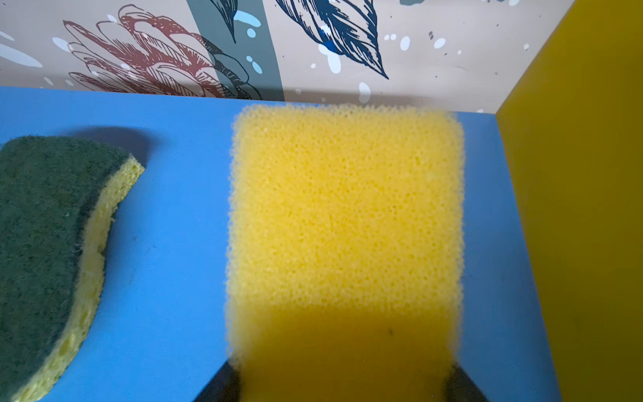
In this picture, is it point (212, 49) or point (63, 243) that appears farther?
point (212, 49)

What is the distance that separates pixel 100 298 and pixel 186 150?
0.086 meters

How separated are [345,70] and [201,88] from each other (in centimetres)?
20.8

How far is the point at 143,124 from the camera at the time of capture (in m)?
0.184

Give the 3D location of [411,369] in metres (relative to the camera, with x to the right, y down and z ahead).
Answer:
(0.026, 0.045, 0.073)

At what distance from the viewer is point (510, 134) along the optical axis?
15.3cm

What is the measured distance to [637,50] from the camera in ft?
0.267

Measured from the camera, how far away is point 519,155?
0.467ft

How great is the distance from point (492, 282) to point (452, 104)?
0.290 metres

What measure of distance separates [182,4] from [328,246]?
0.344 m

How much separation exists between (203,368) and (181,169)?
104mm

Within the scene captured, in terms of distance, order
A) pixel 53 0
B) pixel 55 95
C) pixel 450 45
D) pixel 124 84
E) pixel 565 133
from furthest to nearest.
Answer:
pixel 124 84
pixel 53 0
pixel 450 45
pixel 55 95
pixel 565 133

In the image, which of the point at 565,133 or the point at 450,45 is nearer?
the point at 565,133

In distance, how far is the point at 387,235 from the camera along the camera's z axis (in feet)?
0.246

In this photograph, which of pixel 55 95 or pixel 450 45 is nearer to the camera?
pixel 55 95

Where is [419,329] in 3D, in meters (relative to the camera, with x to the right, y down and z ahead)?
(0.028, 0.034, 0.073)

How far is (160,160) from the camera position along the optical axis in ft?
0.561

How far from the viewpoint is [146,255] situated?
0.146 meters

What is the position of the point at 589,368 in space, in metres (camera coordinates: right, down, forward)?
(0.104, 0.061, 0.094)

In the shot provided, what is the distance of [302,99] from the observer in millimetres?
378

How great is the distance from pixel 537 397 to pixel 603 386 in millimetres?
27

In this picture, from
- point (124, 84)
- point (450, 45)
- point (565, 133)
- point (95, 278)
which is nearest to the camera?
point (565, 133)

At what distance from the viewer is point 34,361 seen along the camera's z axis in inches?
4.44
